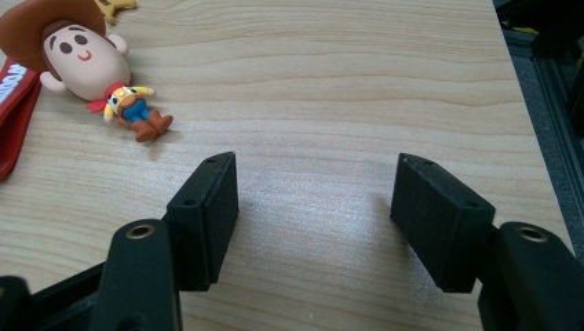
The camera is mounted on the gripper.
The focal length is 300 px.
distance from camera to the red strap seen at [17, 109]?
Looks like 12.7 cm.

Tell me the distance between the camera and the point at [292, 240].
10.3 cm or so.

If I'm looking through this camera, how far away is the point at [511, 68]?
Estimated at 14.6 cm.

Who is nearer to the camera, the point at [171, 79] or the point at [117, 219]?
the point at [117, 219]

